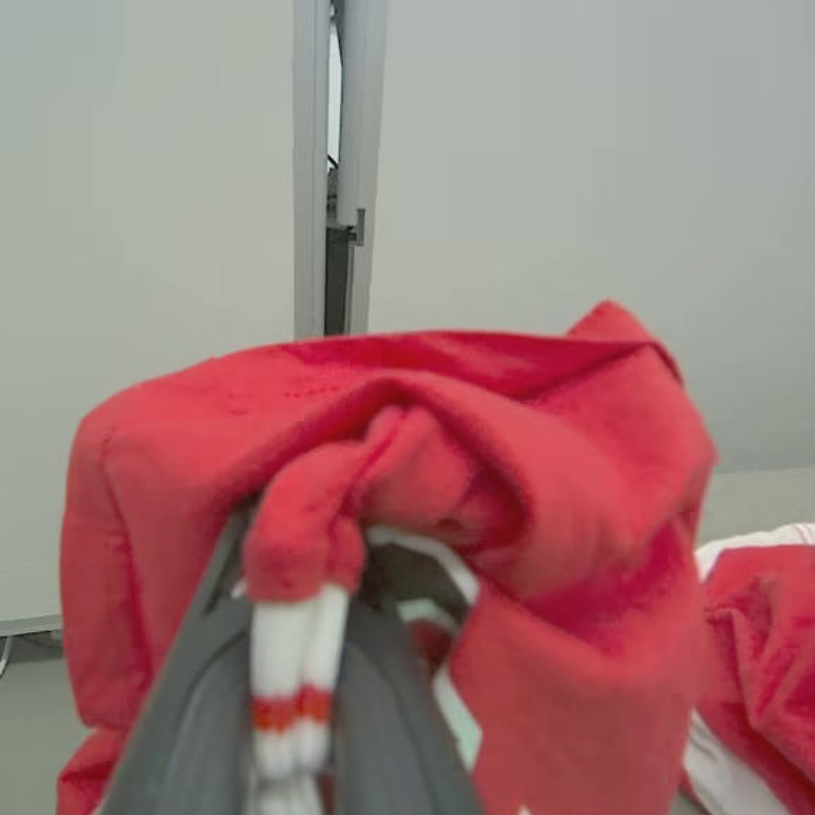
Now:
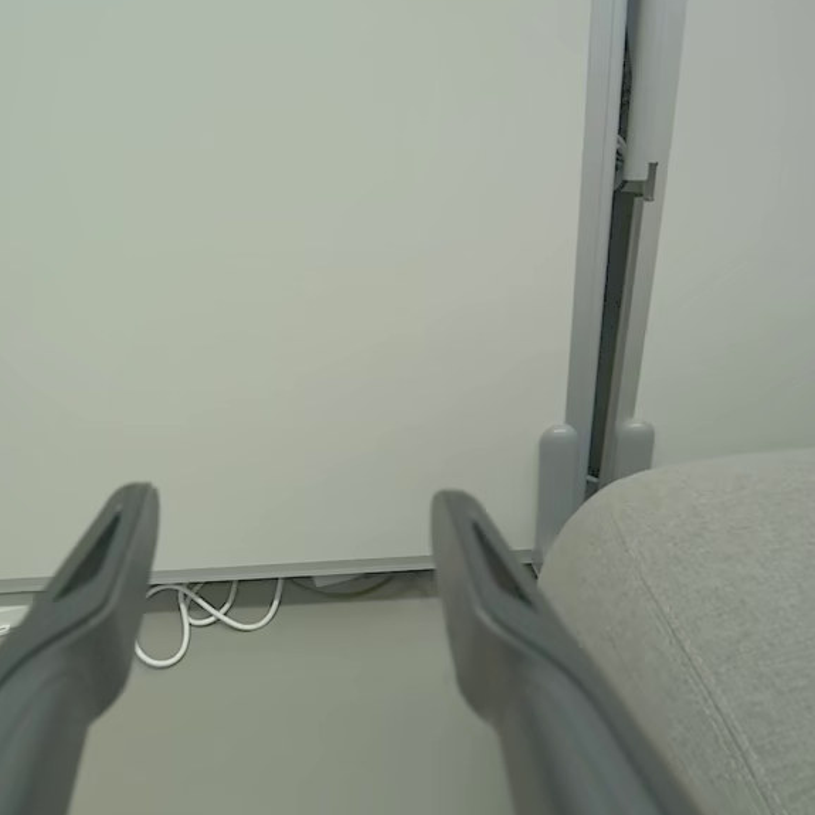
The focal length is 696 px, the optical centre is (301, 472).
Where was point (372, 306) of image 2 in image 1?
[82, 343]
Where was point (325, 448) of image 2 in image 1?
[42, 494]
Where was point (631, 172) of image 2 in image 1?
[341, 215]
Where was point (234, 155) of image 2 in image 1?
out of view
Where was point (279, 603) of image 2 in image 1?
[6, 664]
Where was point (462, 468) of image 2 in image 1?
hidden
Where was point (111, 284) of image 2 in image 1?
out of view
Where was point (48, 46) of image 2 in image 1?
out of view
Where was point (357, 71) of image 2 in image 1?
[47, 89]
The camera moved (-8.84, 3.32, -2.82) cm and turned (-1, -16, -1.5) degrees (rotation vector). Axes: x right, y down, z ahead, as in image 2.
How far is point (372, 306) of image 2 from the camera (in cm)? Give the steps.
In image 1: (82, 343)
Lens distortion: small
Without the rotation = (82, 343) rotated by (1, 16, 1.5) degrees = (286, 333)
Shift in x = 286 - 372 = -86 px
Pixels from centre = 286 - 301 = -15 px
Depth = (focal length · move right - pixels from centre · move ahead) / shift = (696 · (-8.84) - (-15) · (-2.82)) / (-86) = (-6152.64 - 42.3) / (-86) = -6194.94 / (-86) = 72.0 cm
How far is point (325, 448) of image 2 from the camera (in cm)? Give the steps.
In image 1: (42, 494)
Lens distortion: small
Without the rotation = (42, 494) rotated by (1, 16, 1.5) degrees = (247, 477)
Shift in x = 247 - 325 = -78 px
Pixels from centre = 247 - 301 = -54 px
Depth = (focal length · move right - pixels from centre · move ahead) / shift = (696 · (-8.84) - (-54) · (-2.82)) / (-78) = (-6152.64 - 152.28) / (-78) = -6304.92 / (-78) = 80.8 cm
